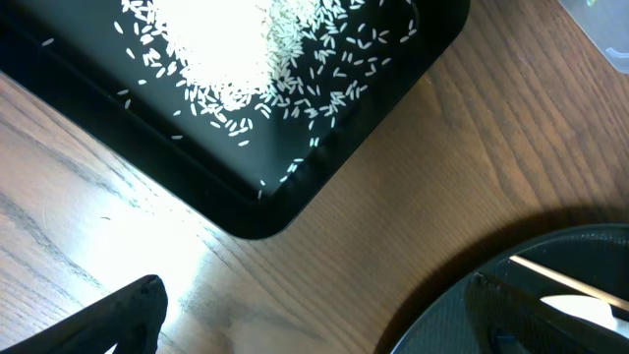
Does the extended centerline of the gripper come within 3.7 cm of the shallow black tray at (x=210, y=173)? -> no
If I wanted my jaws lined up with the wooden chopstick, how far would I slide sideways, in centimetres? -> right by 18.4 cm
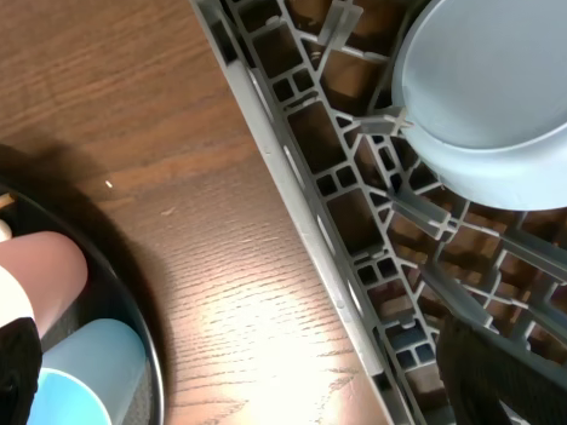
If I wanted my jaws lined up with the cup at (x=5, y=281), how far would I slide sideways, in centimetres? -> left by 13.0 cm
